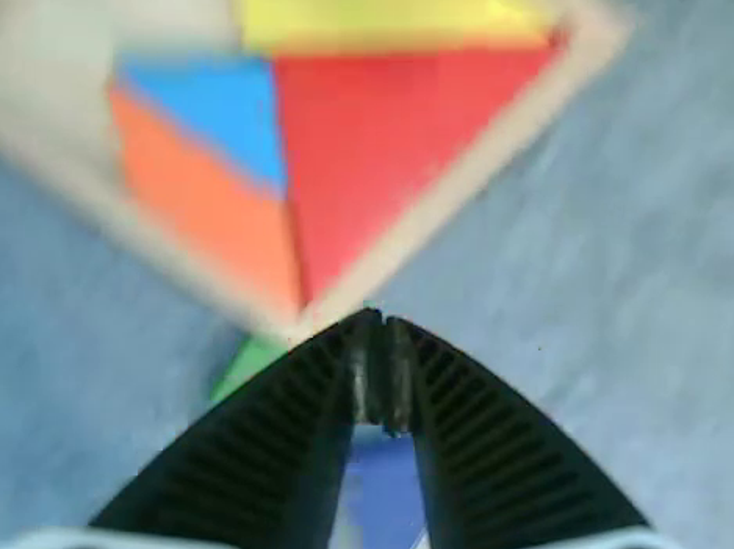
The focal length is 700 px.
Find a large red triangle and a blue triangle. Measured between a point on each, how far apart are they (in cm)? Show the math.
Large red triangle: at (373, 122), depth ≈ 16.2 cm
Blue triangle: at (216, 97), depth ≈ 16.0 cm
Gap across the image ≈ 3.6 cm
Depth gap = 16.2 - 16.0 = 0.2 cm
Straight-line distance = sqrt(gap across the image^2 + depth gap^2) = sqrt(3.6^2 + 0.2^2) = 3.6 cm
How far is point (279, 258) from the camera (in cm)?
17.5
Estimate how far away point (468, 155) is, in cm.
16.6
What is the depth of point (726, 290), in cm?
18.9
